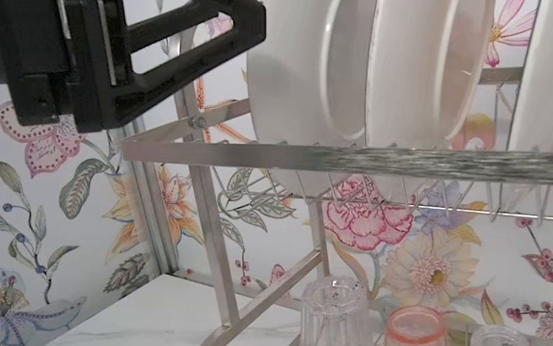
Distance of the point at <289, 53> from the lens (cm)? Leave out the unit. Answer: 26.5
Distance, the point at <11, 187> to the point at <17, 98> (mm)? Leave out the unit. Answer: 635
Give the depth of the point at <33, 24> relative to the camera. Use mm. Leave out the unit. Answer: 178
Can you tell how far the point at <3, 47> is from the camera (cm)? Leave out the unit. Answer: 17.8
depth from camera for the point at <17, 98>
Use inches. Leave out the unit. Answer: 7.2
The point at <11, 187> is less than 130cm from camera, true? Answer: Yes
